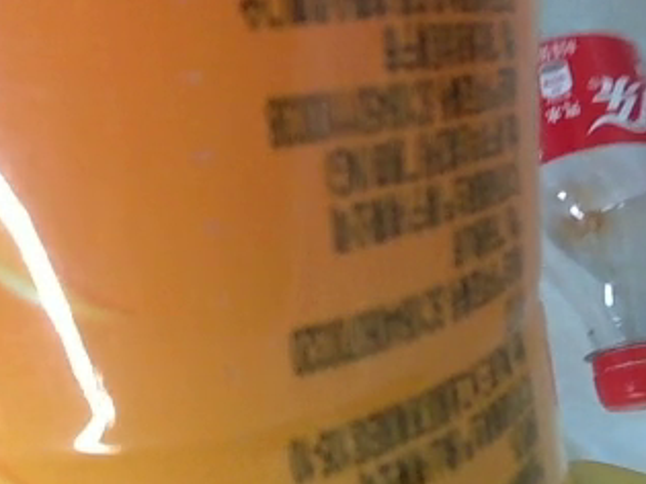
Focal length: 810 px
nearest pick (the surface at (x=493, y=154), the surface at (x=634, y=331)): surface at (x=493, y=154)
Euclidean the surface at (x=626, y=214)–the surface at (x=560, y=197) (mm): 32
measured depth of the surface at (x=501, y=327) (mm): 64
